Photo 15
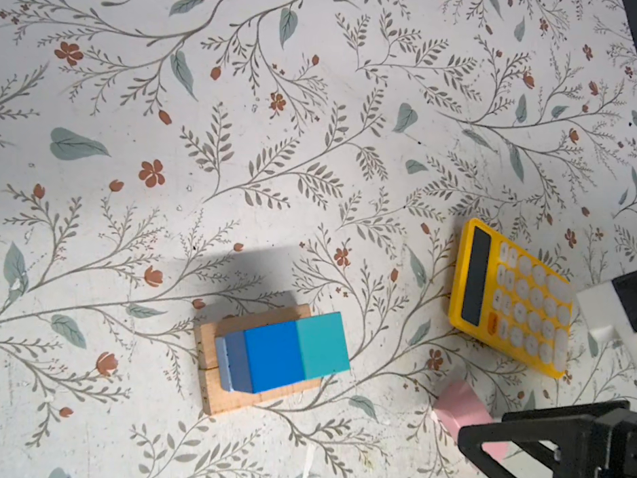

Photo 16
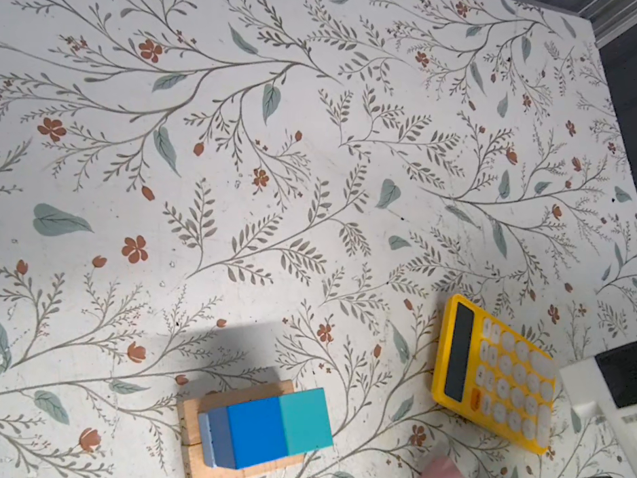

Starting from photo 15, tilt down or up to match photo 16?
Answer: up
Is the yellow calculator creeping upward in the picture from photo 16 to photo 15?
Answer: yes
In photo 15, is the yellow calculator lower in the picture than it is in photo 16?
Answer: no
